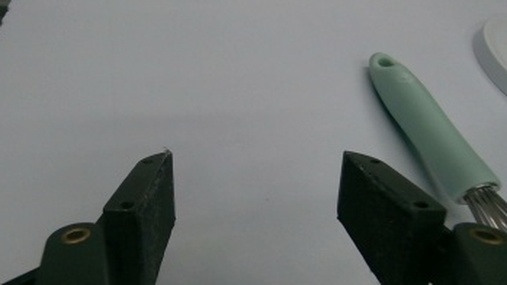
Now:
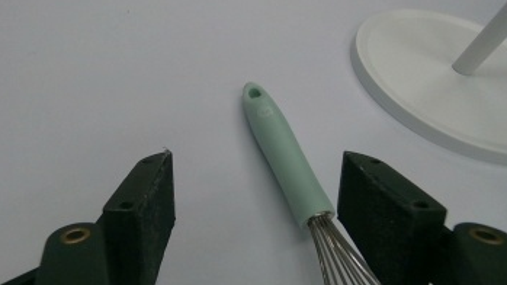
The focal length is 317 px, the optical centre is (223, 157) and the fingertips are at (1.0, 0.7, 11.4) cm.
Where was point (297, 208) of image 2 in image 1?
[444, 179]
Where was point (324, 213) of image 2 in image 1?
[488, 184]
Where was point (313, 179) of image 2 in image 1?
[468, 149]
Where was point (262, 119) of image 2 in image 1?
[398, 85]
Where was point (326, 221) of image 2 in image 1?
[489, 194]
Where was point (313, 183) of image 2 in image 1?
[470, 153]
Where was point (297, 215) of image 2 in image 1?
[443, 188]
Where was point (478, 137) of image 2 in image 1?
out of view
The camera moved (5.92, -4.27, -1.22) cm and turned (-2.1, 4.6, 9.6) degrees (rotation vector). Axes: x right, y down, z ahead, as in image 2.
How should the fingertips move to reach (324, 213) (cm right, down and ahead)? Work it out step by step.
Same point in image 1: (488, 184)
Lens distortion: small
Without the rotation = (488, 184) rotated by (2.1, -4.6, -9.6) degrees = (447, 131)
Shift in x = 447 - 324 = 123 px
Pixels from centre = 447 - 223 = 224 px
Depth = (focal length * move right - pixels from centre * move ahead) / shift = (317 * 5.92 - 224 * (-1.22)) / 123 = (1876.64 - (-273.28)) / 123 = 2149.92 / 123 = 17.5 cm
Right of the camera = (x - centre x) * depth / focal length = (324 - 223) * 17.5 / 317 = 5.6 cm
Down from the camera = (y - centre y) * depth / focal length = (213 - 157) * 17.5 / 317 = 3.1 cm
From the fingertips = (right, down, depth) - fingertips = (5.6, 3.1, 17.5) - (1.0, 0.7, 11.4) = (4.6, 2.4, 6.1) cm
Would closing now pinch that exact spot? no
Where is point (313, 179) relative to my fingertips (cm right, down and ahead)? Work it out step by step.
Same point in image 1: (468, 149)
Lens distortion: small
Without the rotation = (468, 149) rotated by (2.1, -4.6, -9.6) degrees = (425, 102)
Shift in x = 425 - 313 = 112 px
Pixels from centre = 425 - 223 = 202 px
Depth = (focal length * move right - pixels from centre * move ahead) / shift = (317 * 5.92 - 202 * (-1.22)) / 112 = (1876.64 - (-246.44)) / 112 = 2123.08 / 112 = 19.0 cm
Right of the camera = (x - centre x) * depth / focal length = (313 - 223) * 19.0 / 317 = 5.4 cm
Down from the camera = (y - centre y) * depth / focal length = (179 - 157) * 19.0 / 317 = 1.3 cm
From the fingertips = (right, down, depth) - fingertips = (5.4, 1.3, 19.0) - (1.0, 0.7, 11.4) = (4.4, 0.6, 7.6) cm
Would closing now pinch that exact spot? no
